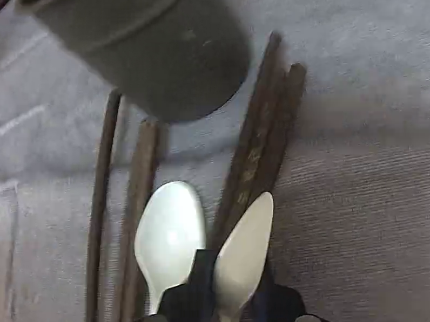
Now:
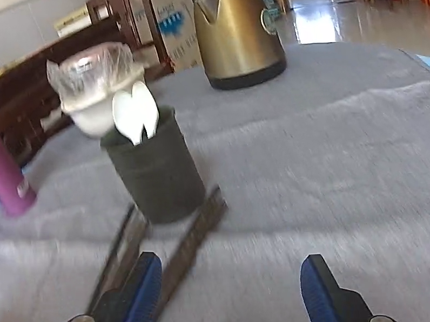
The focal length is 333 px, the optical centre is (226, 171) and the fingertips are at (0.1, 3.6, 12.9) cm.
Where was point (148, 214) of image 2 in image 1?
[151, 108]
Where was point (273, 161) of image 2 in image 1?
out of view
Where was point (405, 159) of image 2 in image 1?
out of view
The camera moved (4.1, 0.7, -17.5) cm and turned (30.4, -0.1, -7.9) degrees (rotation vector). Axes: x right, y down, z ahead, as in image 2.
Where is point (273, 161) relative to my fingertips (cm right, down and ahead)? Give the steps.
Same point in image 1: out of view, so can't triangulate
Estimated depth: about 37.3 cm
Right of the camera = (x - centre x) * depth / focal length = (273 - 226) * 37.3 / 333 = 5.3 cm
Down from the camera = (y - centre y) * depth / focal length = (161 - 171) * 37.3 / 333 = -1.1 cm
Offset = (right, down, depth) - fingertips = (5.3, -1.1, 37.3) - (0.1, 3.6, 12.9) = (5.2, -4.7, 24.4) cm
Between the fingers? no
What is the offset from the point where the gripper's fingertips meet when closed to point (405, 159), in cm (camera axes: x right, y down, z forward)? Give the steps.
Same point in image 1: out of view, so can't triangulate
Estimated depth: about 30.3 cm
Right of the camera: about 18.2 cm
Down from the camera: about -1.2 cm
Offset = (right, down, depth) - fingertips = (18.2, -1.2, 30.3) - (0.1, 3.6, 12.9) = (18.1, -4.8, 17.4) cm
Between the fingers? no
